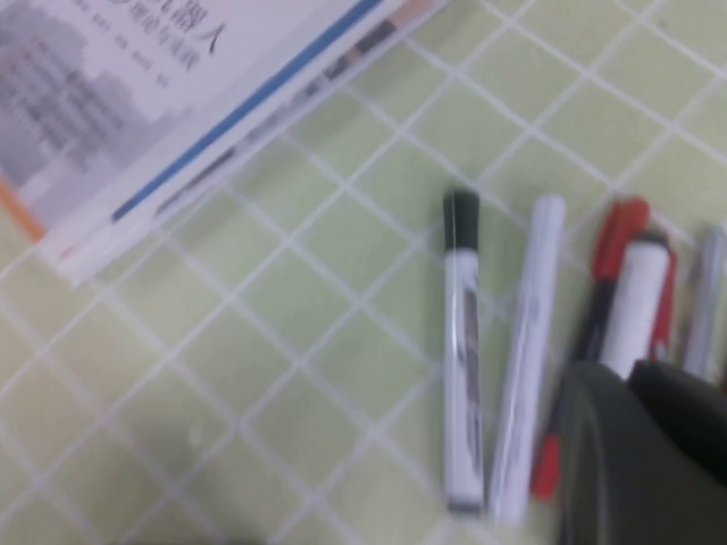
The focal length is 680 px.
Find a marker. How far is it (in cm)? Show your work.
Location: (462, 409)
Edges: (462, 190), (464, 511)
Size in the image = √((464 - 462)² + (511 - 190)²) = 321 px
True size ≈ 14.0 cm
Depth = focal length · true size / size in the image = 680 · 14.0 / 321 = 29.7 cm
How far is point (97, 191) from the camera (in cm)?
31.1
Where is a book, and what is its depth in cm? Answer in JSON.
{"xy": [134, 101], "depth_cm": 32.2}
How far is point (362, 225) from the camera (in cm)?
32.7
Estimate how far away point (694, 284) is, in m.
0.295
